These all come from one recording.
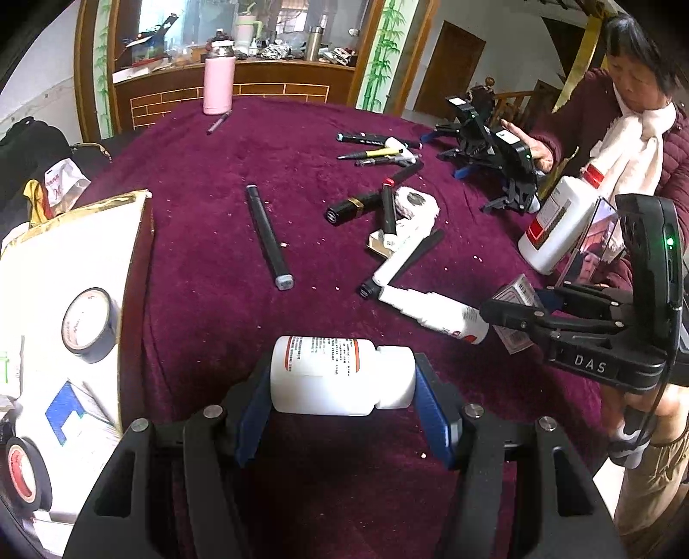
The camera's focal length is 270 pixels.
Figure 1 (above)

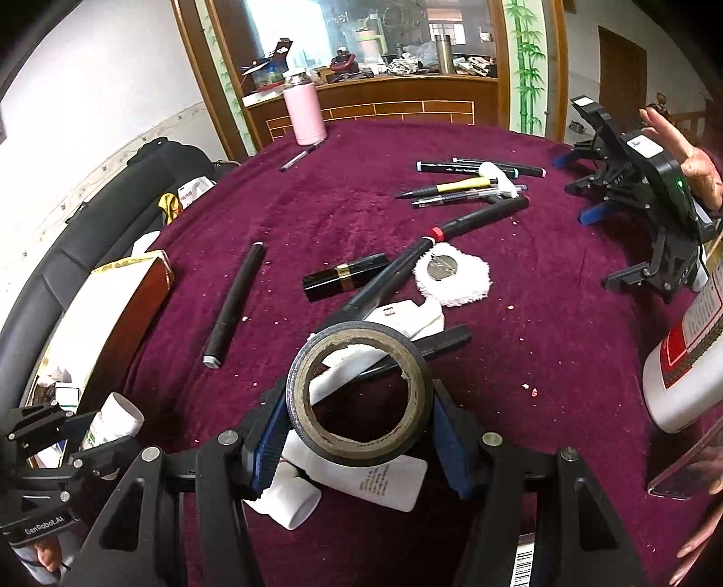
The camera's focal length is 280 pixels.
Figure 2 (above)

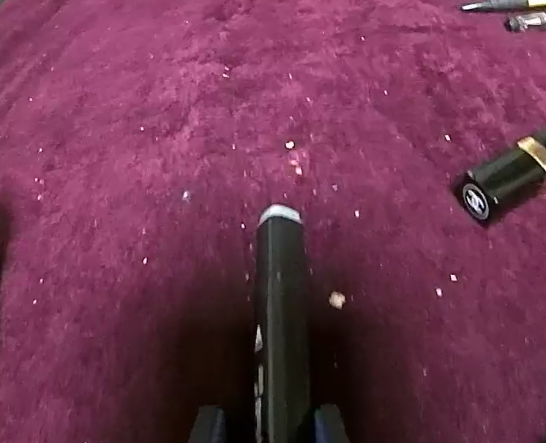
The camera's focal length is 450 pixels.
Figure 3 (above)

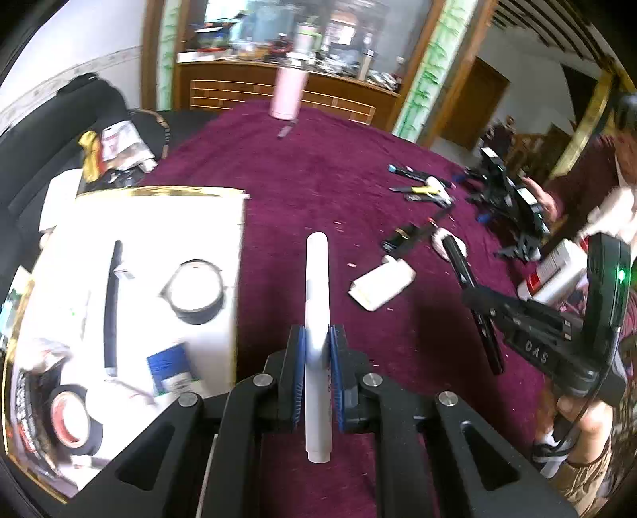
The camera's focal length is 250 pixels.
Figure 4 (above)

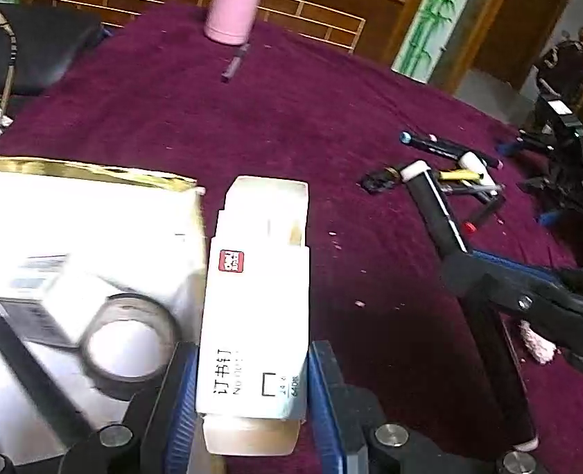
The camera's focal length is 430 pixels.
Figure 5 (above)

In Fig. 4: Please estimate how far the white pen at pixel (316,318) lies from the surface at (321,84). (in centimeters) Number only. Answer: 121.4
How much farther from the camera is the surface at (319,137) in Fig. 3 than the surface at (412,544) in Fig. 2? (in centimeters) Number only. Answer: 7.5
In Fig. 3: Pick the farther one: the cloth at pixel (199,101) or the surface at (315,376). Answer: cloth at pixel (199,101)
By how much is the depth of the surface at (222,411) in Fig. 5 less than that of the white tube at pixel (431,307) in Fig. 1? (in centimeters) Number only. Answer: 10.1
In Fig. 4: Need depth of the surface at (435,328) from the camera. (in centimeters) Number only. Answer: 25.8
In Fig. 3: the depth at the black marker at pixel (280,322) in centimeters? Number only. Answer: 12.2
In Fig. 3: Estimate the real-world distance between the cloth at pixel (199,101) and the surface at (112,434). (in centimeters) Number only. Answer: 14.9
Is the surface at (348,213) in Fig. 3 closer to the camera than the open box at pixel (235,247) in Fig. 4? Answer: Yes.
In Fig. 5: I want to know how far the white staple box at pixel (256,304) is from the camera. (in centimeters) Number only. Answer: 12.3
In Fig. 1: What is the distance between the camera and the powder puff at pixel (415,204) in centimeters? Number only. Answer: 30.2
